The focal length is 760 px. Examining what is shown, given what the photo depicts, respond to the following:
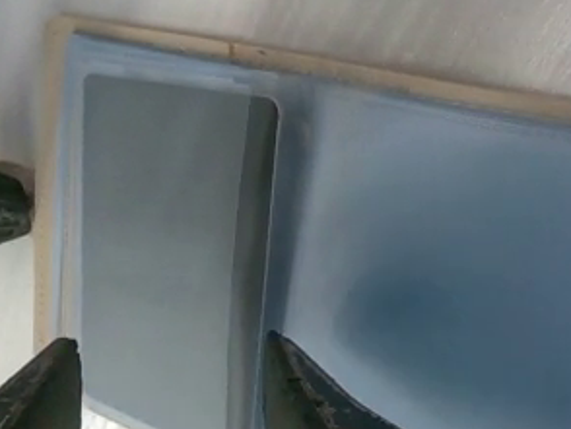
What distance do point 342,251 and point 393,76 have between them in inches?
1.38

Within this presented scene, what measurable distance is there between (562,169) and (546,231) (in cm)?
1.1

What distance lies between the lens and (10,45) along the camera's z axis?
20.4 cm

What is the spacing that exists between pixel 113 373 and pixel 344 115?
9.7cm

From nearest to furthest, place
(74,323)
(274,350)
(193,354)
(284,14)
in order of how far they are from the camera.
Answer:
(274,350)
(284,14)
(193,354)
(74,323)

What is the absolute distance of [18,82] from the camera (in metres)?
0.205

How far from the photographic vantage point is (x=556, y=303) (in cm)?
13.8

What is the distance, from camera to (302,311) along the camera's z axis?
0.535ft

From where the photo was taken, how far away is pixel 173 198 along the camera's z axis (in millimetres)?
176

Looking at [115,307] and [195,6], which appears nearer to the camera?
[195,6]

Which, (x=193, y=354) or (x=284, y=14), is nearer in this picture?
(x=284, y=14)

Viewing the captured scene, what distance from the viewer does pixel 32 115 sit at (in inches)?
8.01

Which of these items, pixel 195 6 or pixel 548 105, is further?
pixel 195 6

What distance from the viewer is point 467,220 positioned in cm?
14.2

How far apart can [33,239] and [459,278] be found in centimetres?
12.2

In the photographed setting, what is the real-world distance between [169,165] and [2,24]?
0.072 m

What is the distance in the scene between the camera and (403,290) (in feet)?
0.492

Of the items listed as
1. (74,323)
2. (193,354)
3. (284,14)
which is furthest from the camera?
(74,323)

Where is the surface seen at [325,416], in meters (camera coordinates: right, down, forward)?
(0.005, 0.027, 0.103)

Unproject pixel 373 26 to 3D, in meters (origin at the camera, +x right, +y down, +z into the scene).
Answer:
(0.016, -0.036, 0.149)

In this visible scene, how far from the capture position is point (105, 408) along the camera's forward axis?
198mm

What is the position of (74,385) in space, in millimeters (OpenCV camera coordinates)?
(-35, 28, 122)

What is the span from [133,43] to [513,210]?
0.305ft
